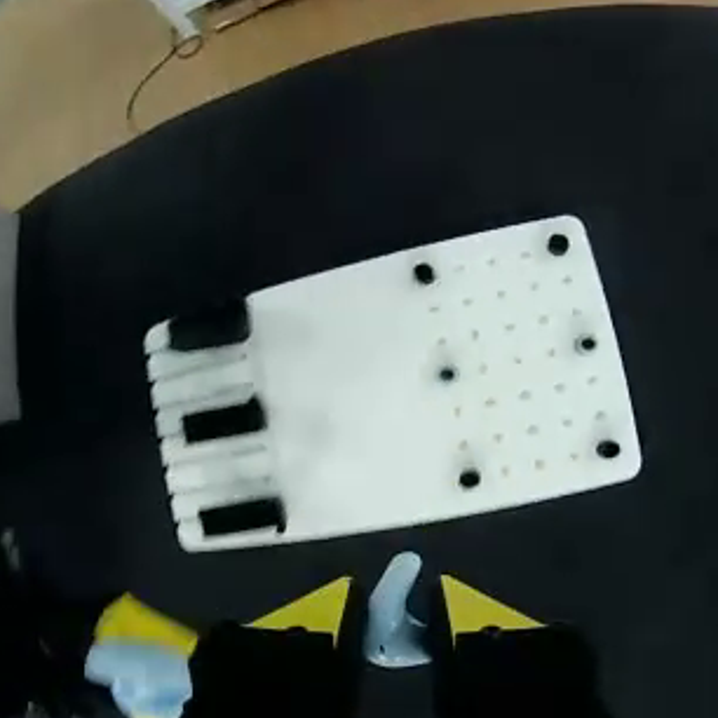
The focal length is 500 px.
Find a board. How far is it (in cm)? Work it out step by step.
Location: (395, 385)
Edge pixels: (361, 264), (416, 524)
Span in pixels = sqrt((416 - 361)^2 + (524 - 264)^2) = 266 px
Actual span ≈ 15.6 cm
Depth = focal length * actual span / span in pixels = 500 * 15.6 / 266 = 29.3 cm
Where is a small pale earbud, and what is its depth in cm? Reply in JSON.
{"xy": [395, 634], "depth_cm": 9.7}
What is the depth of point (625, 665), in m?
0.265
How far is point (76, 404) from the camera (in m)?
0.333
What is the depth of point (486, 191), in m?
0.281
